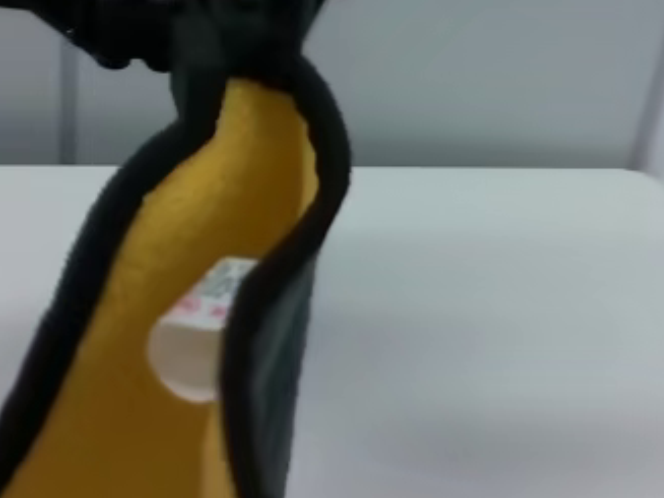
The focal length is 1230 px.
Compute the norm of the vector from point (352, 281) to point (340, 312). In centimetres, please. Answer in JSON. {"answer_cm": 3.1}
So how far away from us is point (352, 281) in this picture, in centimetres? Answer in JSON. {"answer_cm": 68.0}
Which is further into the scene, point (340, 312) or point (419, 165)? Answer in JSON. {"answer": "point (419, 165)"}
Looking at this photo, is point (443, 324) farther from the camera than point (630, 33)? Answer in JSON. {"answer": false}
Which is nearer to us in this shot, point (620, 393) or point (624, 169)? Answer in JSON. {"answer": "point (620, 393)"}
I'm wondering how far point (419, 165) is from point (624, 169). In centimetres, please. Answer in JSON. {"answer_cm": 14.6}
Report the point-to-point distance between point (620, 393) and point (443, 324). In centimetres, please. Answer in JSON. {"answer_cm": 9.8}
